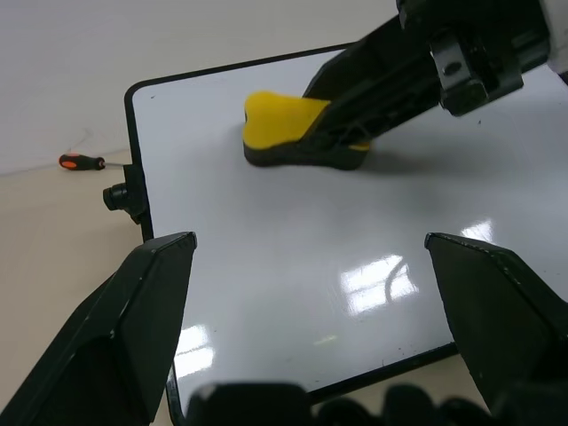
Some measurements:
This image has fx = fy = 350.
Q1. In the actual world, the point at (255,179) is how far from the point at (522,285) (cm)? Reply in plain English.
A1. They're about 14.0 centimetres apart.

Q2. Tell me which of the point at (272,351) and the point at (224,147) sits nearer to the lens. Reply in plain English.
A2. It looks like the point at (272,351) is nearer.

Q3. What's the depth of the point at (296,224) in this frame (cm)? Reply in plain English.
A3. Somewhere near 17.7 centimetres.

